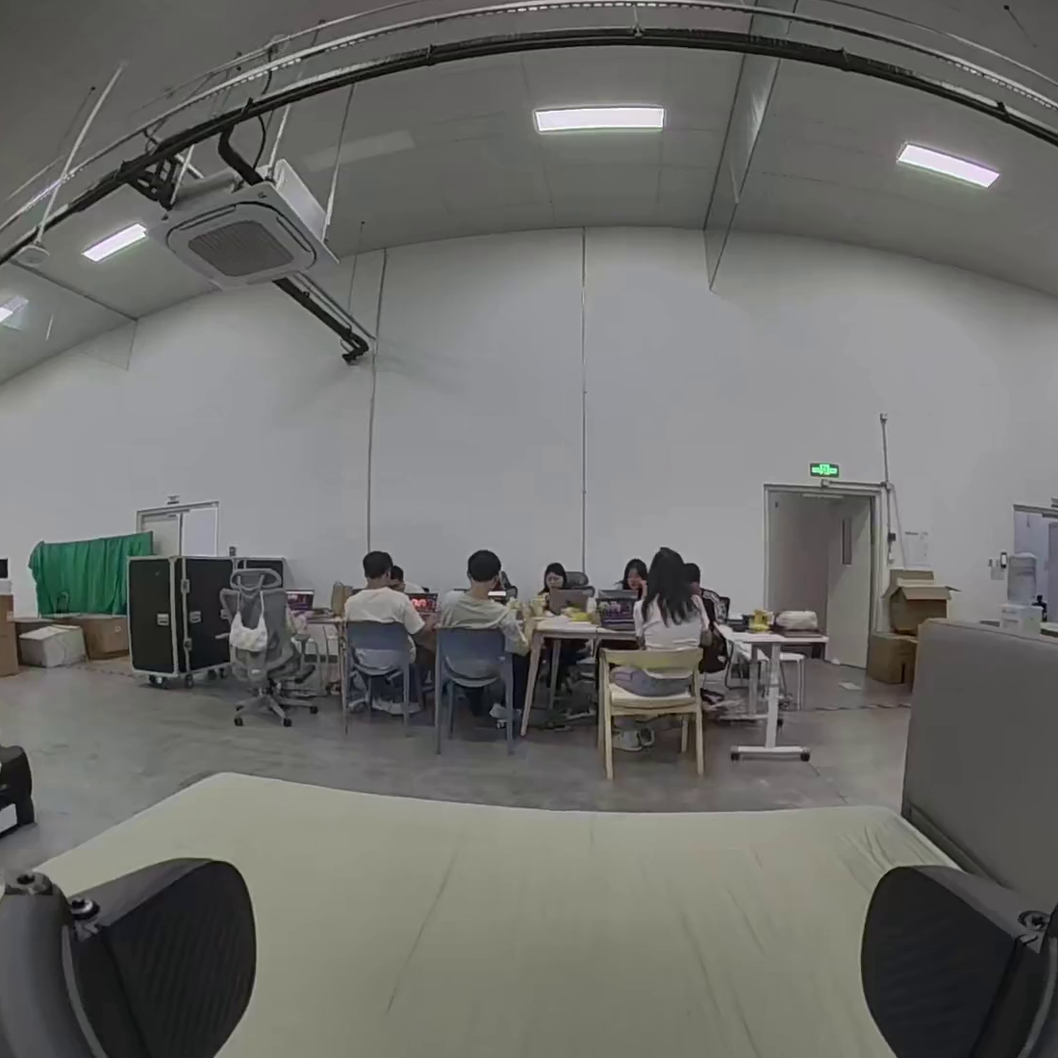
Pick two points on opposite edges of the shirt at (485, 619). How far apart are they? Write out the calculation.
Real size ~ 53.2 cm
Opposite edges: (440, 604), (525, 633)
Size in the image = sqrt((525 - 440)**2 + (633 - 604)**2) = 90 px
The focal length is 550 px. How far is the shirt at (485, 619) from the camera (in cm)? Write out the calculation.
Depth = focal length * real size / size in the image = 550 * 53.2 / 90 = 325.1 cm
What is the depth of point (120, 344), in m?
6.436
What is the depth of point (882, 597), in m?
5.842
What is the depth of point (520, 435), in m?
6.050
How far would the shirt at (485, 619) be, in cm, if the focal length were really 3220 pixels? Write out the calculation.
Depth = focal length * real size / size in the image = 3220 * 53.2 / 90 = 1903.4 cm
